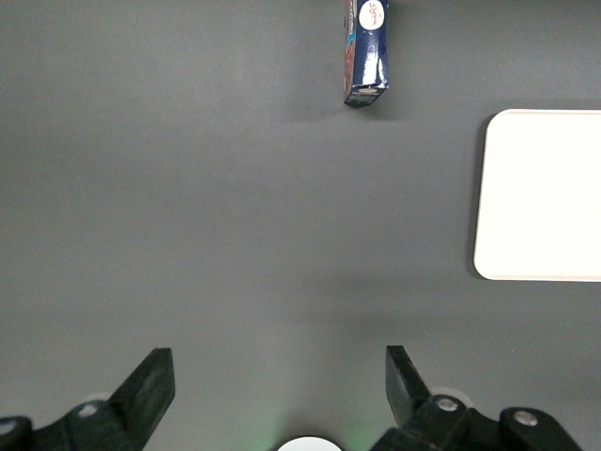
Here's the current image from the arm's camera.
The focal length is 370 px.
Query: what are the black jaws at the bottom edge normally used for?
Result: they're used for gripping and picking things up.
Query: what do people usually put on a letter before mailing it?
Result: a postage stamp
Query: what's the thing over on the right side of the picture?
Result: a white rectangular tray or board
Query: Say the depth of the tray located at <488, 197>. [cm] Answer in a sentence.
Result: That's 55.8 cm.
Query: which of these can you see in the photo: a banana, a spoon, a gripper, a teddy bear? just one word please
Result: gripper
